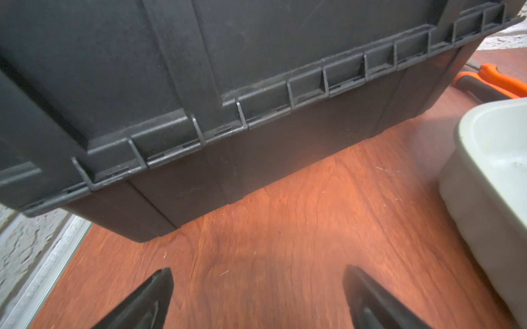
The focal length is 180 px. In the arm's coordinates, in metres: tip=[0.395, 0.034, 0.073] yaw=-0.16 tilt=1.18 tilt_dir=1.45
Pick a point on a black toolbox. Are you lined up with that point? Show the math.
Black toolbox: pixel (167, 104)
Where the gripper would land if it went straight down: (268, 294)
Offset right in the picture ≈ -0.040 m
Offset up in the picture ≈ 0.060 m
Picture right, in the arm's axes = (cos(yaw), sin(yaw)) = (cos(-0.16), sin(-0.16)) = (0.987, -0.159)
Picture up, in the arm's axes = (-sin(yaw), cos(yaw)) = (0.159, 0.987)
Move = offset right × picture right + offset up × picture up = -0.040 × (0.987, -0.159) + 0.060 × (0.159, 0.987) = (-0.030, 0.066) m
Goal = tip + move = (0.395, 0.034) + (-0.030, 0.066) = (0.365, 0.100) m
Length of the move = √((-0.030)² + 0.066²) = 0.072 m
Lined up (within 0.02 m)? 0.072 ≥ 0.02, so no
